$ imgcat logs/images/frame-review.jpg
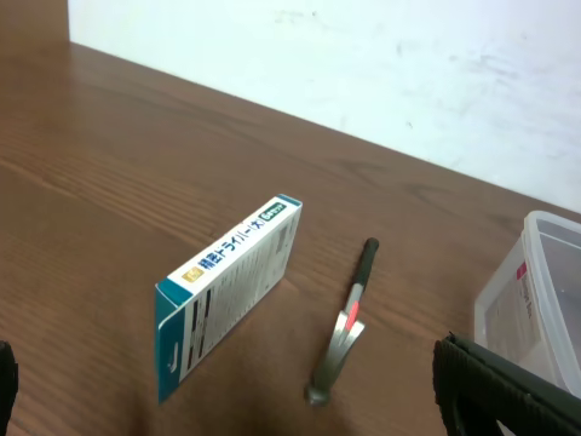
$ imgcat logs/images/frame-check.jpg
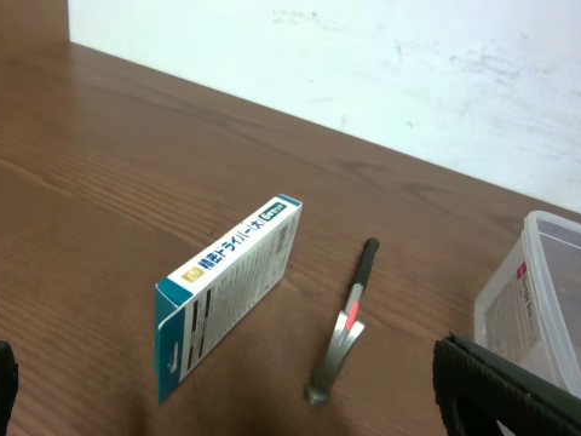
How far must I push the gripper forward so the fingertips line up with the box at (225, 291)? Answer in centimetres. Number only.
12.6
